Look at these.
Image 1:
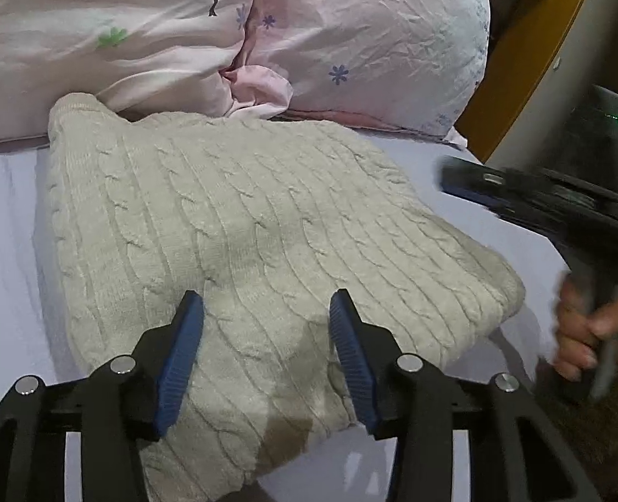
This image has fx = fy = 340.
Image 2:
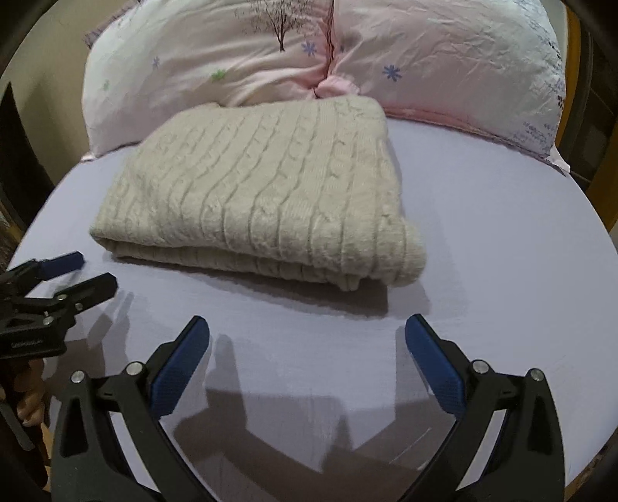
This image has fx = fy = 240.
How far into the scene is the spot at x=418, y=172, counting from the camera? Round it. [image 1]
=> roughly 43 centimetres
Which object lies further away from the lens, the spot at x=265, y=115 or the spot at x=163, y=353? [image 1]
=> the spot at x=265, y=115
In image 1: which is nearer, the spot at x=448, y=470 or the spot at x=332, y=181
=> the spot at x=448, y=470
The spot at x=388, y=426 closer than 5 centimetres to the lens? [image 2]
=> no
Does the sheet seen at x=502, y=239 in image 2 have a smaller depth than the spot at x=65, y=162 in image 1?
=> no
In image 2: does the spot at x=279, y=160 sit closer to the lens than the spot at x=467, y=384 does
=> no
